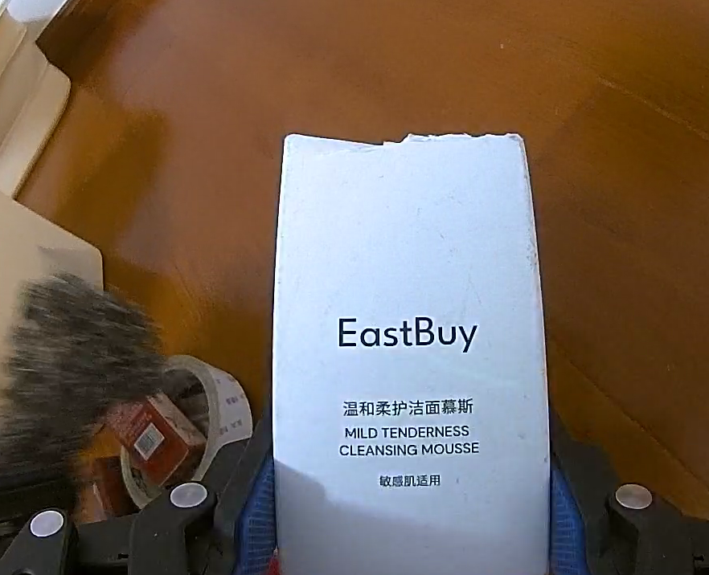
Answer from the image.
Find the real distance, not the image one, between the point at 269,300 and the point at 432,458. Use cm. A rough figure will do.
about 19 centimeters
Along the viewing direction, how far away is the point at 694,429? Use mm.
about 151 millimeters
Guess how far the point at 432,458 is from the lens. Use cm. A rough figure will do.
about 9 centimeters
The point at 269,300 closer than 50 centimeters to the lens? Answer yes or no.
yes
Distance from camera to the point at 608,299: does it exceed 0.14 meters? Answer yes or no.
yes
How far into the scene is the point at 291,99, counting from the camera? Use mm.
about 330 millimeters
